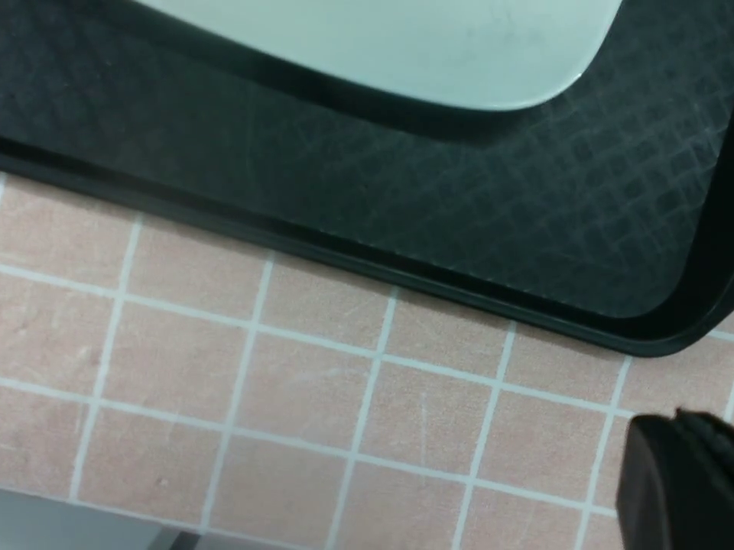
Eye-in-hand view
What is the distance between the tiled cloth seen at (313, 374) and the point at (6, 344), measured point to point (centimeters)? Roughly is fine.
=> About 11 centimeters apart.
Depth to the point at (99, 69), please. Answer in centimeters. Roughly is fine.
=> Close to 26 centimeters.
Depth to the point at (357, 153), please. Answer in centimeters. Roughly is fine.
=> I'd estimate 27 centimeters.
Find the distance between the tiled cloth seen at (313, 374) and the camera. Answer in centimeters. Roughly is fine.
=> 27 centimeters or so.
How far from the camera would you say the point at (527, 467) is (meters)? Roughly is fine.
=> About 0.28 meters.
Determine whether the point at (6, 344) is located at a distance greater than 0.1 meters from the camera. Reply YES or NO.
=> YES
